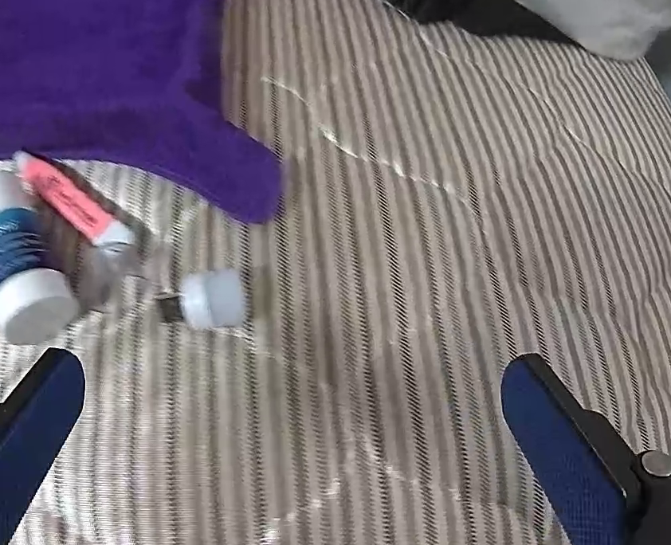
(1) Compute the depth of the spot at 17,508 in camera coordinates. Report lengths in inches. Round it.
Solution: Estimated at 3 inches.
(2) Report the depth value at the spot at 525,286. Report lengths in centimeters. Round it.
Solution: About 22 centimeters.
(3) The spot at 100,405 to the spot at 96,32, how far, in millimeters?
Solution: The distance is about 226 millimeters.
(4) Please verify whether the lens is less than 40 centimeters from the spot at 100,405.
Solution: Yep.
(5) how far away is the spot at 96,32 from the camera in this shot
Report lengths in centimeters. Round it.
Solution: Roughly 25 centimeters from the viewpoint.
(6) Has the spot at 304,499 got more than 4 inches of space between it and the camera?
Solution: Yep.
